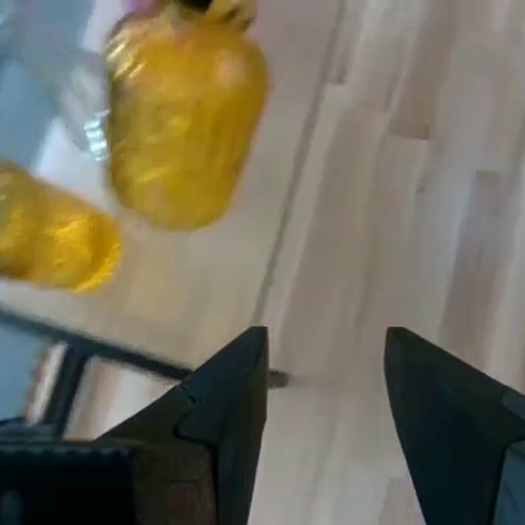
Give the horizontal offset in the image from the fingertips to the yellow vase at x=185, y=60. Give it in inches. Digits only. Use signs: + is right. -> -1.8
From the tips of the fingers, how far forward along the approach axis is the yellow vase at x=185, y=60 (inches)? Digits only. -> 3.1
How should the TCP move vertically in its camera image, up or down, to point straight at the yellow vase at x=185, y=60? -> up
